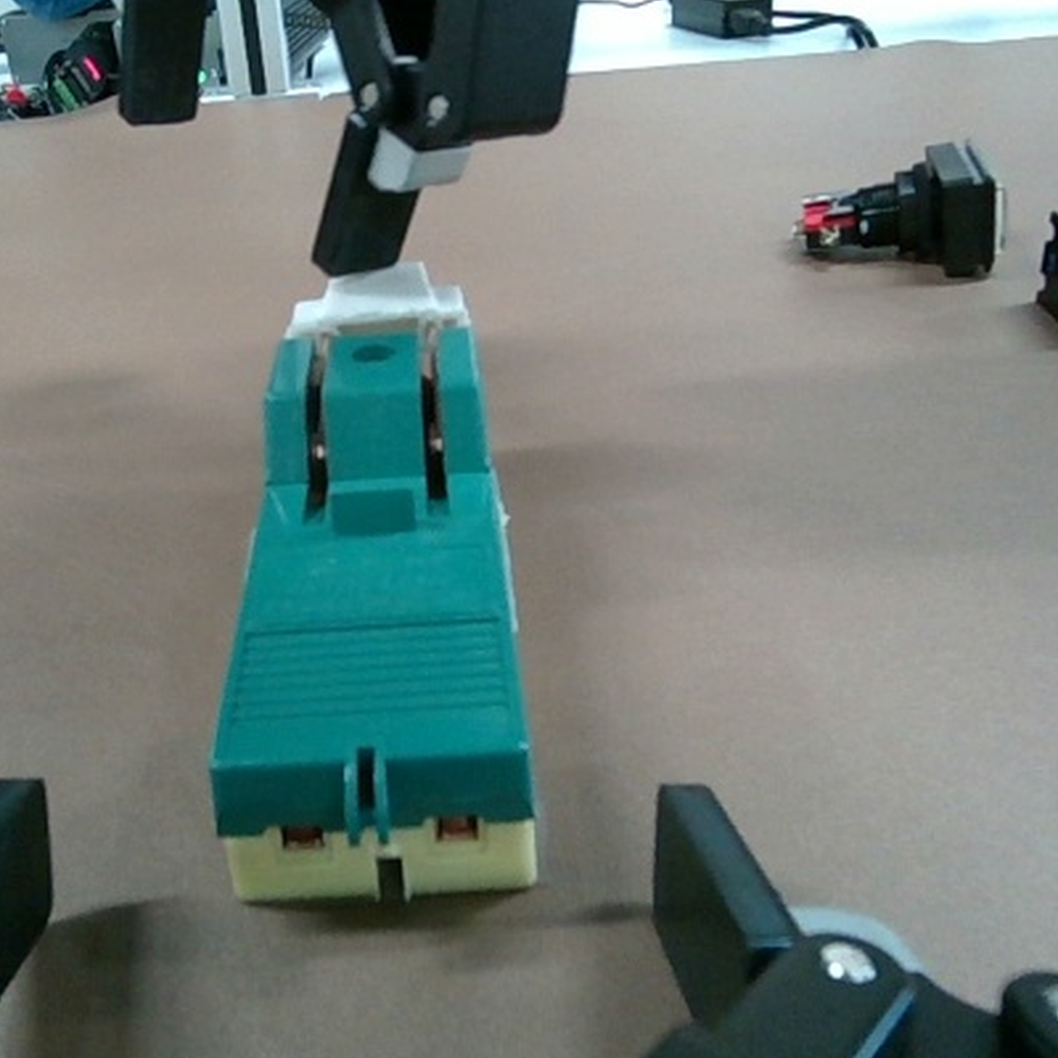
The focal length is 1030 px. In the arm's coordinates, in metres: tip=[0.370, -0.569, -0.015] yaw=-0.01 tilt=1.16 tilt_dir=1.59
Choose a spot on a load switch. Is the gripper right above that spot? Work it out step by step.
Load switch: pixel (376, 604)
Going straight down, the gripper lands at: (351, 840)
Offset right in the image ~ 0.007 m
Offset up in the image ~ 0.014 m
Image right, in the arm's axes = (cos(yaw), sin(yaw)) = (cos(-0.01), sin(-0.01)) = (1.000, -0.010)
Image up, in the arm's axes = (-sin(yaw), cos(yaw)) = (0.010, 1.000)
Move = offset right * image right + offset up * image up = 0.007 * (1.000, -0.010) + 0.014 * (0.010, 1.000) = (0.007, 0.014) m
Goal = tip + move = (0.370, -0.569) + (0.007, 0.014) = (0.377, -0.555) m
Distance to move = sqrt(0.007**2 + 0.014**2) = 0.016 m
Lined up (within 0.02 m)? 0.016 < 0.02, so yes
